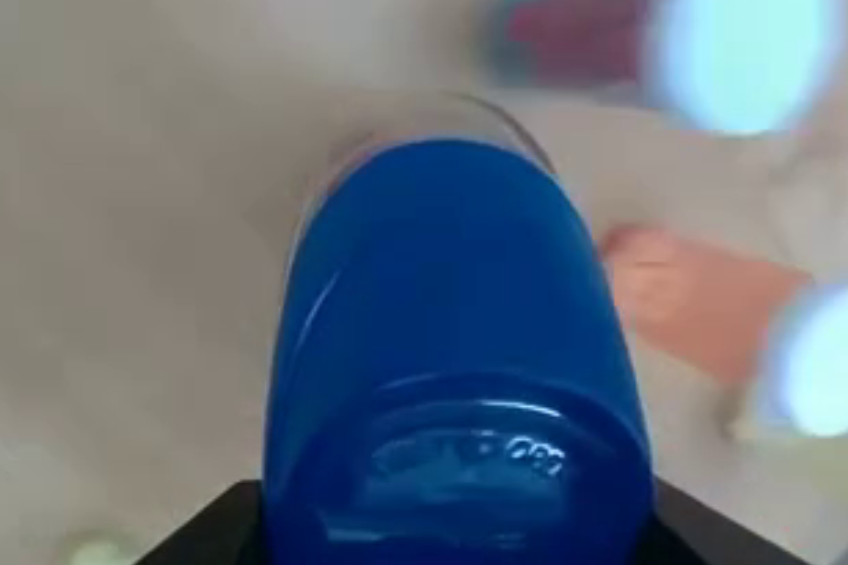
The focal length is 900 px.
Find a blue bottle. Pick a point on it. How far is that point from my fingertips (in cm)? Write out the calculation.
Where the fingertips would meet: pixel (432, 516), depth ≈ 10.9 cm
Blue bottle: pixel (458, 467), depth ≈ 8.6 cm
Forward = object depth - fingertip depth = 8.6 - 10.9 = -2.3 cm
Right of the fingertips ≈ 0.0 cm
Down from the fingertips ≈ -0.9 cm
Straight-line distance = sqrt(forward^2 + right^2 + down^2) = sqrt((-2.3)^2 + 0.0^2 + (-0.9)^2) = 2.5 cm
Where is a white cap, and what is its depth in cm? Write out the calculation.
Position in the image: (747, 31)
Opposite edges: (648, 33), (843, 33)
Size in pixels = 843 - 648 = 195 px
Real size ≈ 2.7 cm
Depth = focal length * real size / size in pixels = 900 * 2.7 / 195 = 12.5 cm
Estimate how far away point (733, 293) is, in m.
0.159
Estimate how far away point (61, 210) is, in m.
0.158
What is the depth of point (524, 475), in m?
0.087
